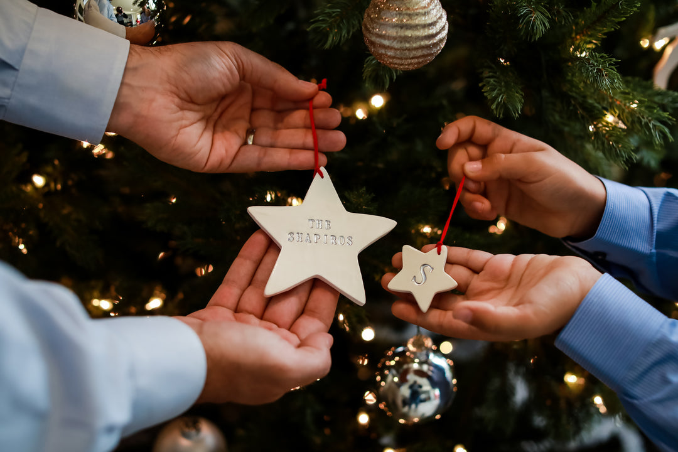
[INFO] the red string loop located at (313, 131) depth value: 46.0 cm
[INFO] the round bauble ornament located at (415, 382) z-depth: 46.3 cm
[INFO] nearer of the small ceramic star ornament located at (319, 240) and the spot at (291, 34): The small ceramic star ornament located at (319, 240)
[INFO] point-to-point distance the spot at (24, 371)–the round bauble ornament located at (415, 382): 27.0 cm
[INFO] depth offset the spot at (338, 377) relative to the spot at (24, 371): 25.7 cm
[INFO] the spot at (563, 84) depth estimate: 43.2 cm
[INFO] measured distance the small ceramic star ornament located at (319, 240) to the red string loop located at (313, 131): 8.1 cm
